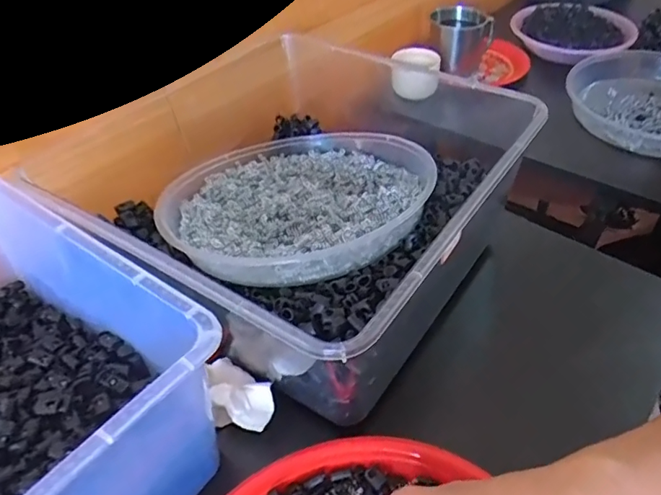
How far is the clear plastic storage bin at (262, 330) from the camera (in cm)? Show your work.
Edges: (25, 163), (373, 407)
Real span ≈ 35.3 cm
Span in pixels = √((373 - 25)² + (407 - 163)²) = 425 px
Focal length ≈ 510 px
Depth = focal length · real span / span in pixels = 510 · 35.3 / 425 = 42.4 cm
